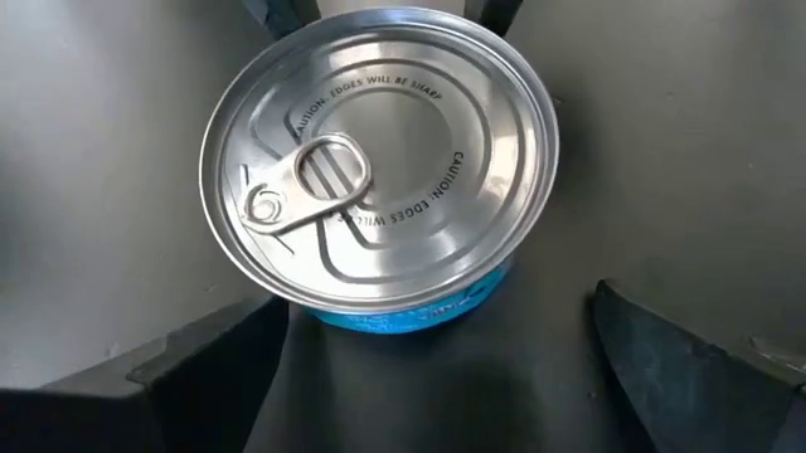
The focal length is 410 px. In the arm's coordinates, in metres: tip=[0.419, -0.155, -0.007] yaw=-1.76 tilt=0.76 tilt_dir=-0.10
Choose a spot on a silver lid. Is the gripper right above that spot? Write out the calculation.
Silver lid: at (377, 159)
Where the gripper would land: (444, 301)
Error right in the picture ≈ -0.014 m
Error up in the picture ≈ 0.024 m
Picture right, in the arm's axes = (cos(yaw), sin(yaw)) = (cos(-1.76), sin(-1.76)) = (-0.188, -0.982)
Picture up, in the arm's axes = (-sin(yaw), cos(yaw)) = (0.982, -0.188)
Move = error right × picture right + error up × picture up = -0.014 × (-0.188, -0.982) + 0.024 × (0.982, -0.188) = (0.026, 0.009) m
Target = tip + move = (0.419, -0.155) + (0.026, 0.009) = (0.445, -0.146) m
Length of the move = √(0.026² + 0.009²) = 0.028 m
Lined up (within 0.02 m)? 0.028 ≥ 0.02, so no
